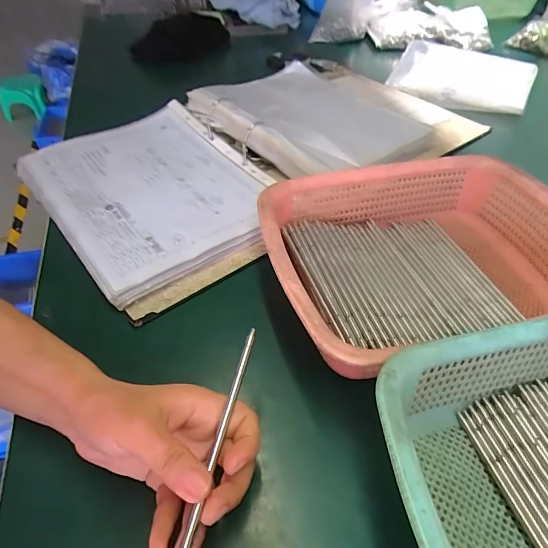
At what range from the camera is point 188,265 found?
0.397 metres

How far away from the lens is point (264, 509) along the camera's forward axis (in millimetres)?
266

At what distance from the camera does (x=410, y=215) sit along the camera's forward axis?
1.507 feet

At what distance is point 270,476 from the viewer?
279mm

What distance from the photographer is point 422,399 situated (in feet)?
0.930

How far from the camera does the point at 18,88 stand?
1555 millimetres

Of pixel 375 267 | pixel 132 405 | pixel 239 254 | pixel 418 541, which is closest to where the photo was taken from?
pixel 418 541

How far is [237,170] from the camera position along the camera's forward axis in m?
0.501

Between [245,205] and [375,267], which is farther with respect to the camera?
[245,205]

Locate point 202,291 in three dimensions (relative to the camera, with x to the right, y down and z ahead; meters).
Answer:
(-0.069, 0.018, 0.388)

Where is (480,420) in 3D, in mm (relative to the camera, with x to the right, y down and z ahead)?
(154, 110, 291)

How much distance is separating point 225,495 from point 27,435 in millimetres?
154

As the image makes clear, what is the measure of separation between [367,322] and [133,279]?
0.215 m

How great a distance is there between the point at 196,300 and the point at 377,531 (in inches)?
9.23

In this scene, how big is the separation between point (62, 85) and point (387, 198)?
1.493 meters

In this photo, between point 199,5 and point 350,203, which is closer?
point 350,203

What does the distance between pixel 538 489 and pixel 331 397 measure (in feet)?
0.492

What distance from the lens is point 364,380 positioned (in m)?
0.321

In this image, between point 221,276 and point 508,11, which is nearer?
point 221,276

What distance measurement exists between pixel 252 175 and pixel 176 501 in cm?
36.4

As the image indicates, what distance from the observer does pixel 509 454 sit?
27.5cm

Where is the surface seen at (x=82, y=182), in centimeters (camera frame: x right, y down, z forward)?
(-22.4, -10.7, 47.2)

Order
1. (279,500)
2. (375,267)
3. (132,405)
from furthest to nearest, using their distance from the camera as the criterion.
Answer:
(375,267) > (279,500) > (132,405)
